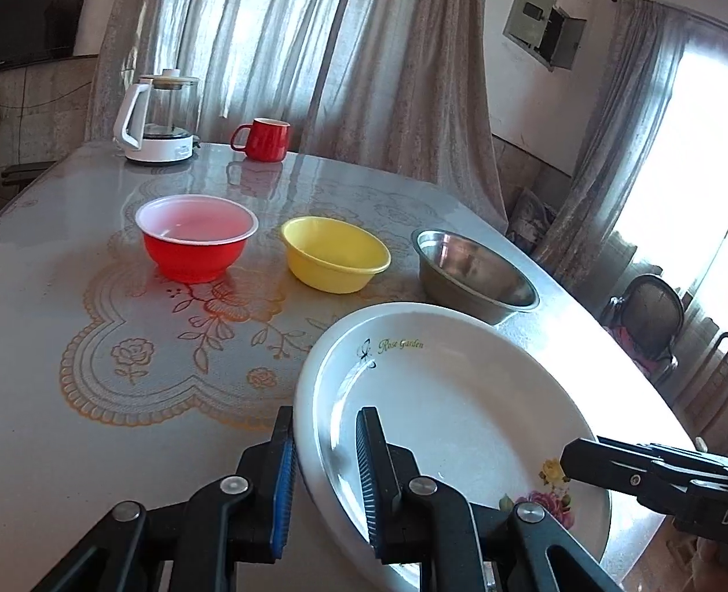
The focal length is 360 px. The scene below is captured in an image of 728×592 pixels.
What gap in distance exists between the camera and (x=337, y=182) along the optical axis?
0.70m

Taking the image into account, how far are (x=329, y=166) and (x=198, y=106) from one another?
3.823 ft

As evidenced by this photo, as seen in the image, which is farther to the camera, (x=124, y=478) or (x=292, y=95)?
(x=292, y=95)

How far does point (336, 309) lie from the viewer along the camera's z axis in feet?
1.10

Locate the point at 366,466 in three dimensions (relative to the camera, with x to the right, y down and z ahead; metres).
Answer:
(0.001, 0.043, 0.084)

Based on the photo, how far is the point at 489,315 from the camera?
37.1cm

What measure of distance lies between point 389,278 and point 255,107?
161.4 centimetres

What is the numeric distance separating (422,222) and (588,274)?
7.016 feet

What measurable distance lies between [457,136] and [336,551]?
2080mm

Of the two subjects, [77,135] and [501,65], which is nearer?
[77,135]

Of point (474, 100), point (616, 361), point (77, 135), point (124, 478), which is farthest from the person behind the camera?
point (474, 100)

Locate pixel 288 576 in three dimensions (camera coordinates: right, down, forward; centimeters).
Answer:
(-3.4, 13.8, 13.3)

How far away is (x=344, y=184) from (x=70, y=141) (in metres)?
1.73

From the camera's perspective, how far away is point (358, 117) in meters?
1.74

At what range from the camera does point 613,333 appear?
5.587 feet

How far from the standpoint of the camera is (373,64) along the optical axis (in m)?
1.59

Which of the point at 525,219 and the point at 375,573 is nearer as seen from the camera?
the point at 375,573

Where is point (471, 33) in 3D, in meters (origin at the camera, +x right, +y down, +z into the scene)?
(0.656, -1.504, 1.561)

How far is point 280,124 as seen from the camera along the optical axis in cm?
68.4

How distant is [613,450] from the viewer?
0.414 ft

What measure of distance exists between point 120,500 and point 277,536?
5.47 inches

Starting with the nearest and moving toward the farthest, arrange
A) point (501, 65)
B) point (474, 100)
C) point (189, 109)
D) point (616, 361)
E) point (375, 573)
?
1. point (375, 573)
2. point (616, 361)
3. point (189, 109)
4. point (474, 100)
5. point (501, 65)

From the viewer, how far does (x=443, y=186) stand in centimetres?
190.0
